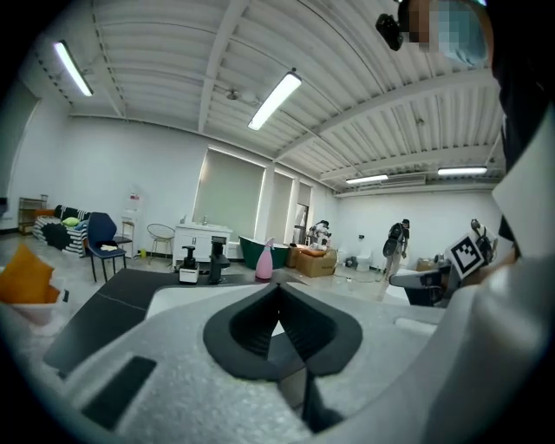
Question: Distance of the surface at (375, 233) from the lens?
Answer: I'd say 12.6 feet.

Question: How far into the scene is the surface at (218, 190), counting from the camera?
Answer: Close to 9.5 feet.

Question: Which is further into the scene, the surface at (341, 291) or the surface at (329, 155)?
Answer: My answer is the surface at (329, 155).

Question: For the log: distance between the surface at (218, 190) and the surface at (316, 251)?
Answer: Around 8.8 feet.

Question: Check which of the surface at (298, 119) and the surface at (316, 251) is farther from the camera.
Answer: The more distant is the surface at (316, 251).

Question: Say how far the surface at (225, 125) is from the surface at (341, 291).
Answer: Just about 13.2 feet.

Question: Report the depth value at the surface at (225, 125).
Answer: It's roughly 7.7 feet from the lens.

